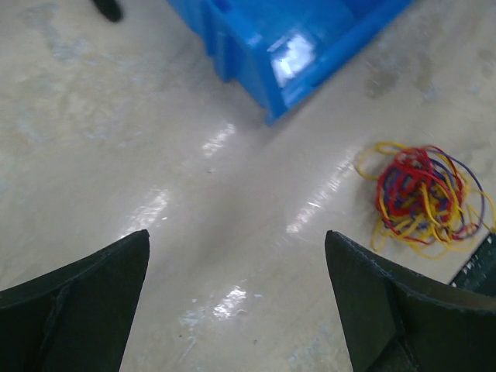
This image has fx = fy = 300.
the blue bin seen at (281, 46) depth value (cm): 28.1
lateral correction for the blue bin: right
